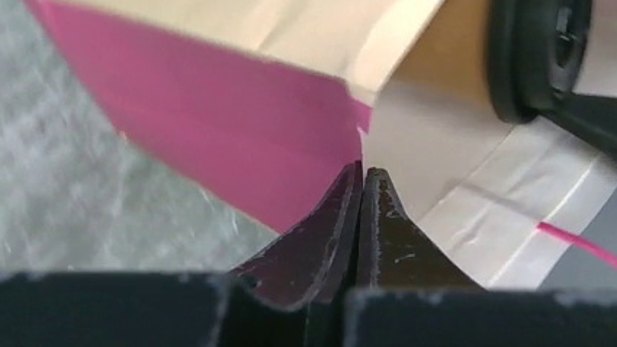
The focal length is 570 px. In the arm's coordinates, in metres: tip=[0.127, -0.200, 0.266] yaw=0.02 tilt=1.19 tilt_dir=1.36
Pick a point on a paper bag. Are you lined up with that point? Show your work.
Paper bag: at (238, 26)
Going straight down, the gripper lands at: (186, 221)
Gap right in the image: about -0.034 m (as if seen from straight overhead; perspective puts the point's pixel right of the landing spot)
Gap up in the image: about 0.040 m
Image right, in the arm's axes = (cos(yaw), sin(yaw)) = (cos(0.02), sin(0.02)) = (1.000, 0.020)
Image up, in the arm's axes = (-sin(yaw), cos(yaw)) = (-0.020, 1.000)
Move = gap right * image right + gap up * image up = -0.034 * (1.000, 0.020) + 0.040 * (-0.020, 1.000) = (-0.035, 0.039) m
New position = tip + move = (0.127, -0.200) + (-0.035, 0.039) = (0.092, -0.161) m
Length of the move = sqrt((-0.035)^2 + 0.039^2) = 0.052 m
Lined up (within 0.02 m)? 0.052 >= 0.02, so no
